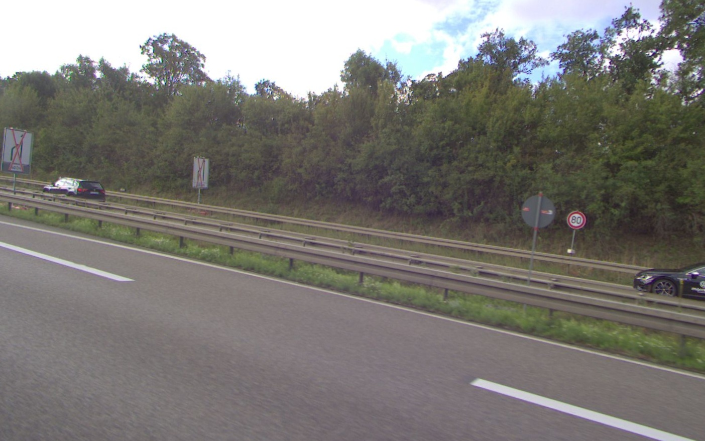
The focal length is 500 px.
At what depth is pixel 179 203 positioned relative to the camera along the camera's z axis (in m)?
34.1

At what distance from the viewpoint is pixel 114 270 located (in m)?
9.09

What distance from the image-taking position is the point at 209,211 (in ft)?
113

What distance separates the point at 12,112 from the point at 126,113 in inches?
694

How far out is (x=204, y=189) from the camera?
36.8 metres

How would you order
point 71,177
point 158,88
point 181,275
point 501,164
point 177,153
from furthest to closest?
point 158,88 → point 71,177 → point 177,153 → point 501,164 → point 181,275

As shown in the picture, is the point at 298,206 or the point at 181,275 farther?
the point at 298,206

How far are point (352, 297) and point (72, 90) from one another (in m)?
59.3

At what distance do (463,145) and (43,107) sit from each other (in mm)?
57437

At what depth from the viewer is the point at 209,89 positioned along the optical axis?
140 ft

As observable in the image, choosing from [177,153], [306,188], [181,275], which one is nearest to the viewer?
[181,275]

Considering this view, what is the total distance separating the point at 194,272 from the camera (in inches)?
409

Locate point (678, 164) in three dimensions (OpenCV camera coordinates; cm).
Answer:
(1555, -256, 2353)

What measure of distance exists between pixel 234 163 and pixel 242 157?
318 cm

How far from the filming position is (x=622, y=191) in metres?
23.2

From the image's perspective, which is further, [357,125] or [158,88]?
[158,88]

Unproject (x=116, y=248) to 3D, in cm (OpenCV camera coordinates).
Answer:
(-606, 68, 1275)

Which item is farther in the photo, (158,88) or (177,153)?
(158,88)

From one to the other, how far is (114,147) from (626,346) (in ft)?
150

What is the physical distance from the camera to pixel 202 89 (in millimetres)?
41889

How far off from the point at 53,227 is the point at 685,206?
1028 inches

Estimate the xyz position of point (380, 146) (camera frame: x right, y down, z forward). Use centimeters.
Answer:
(167, -423, 2957)

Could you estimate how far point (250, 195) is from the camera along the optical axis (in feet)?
114
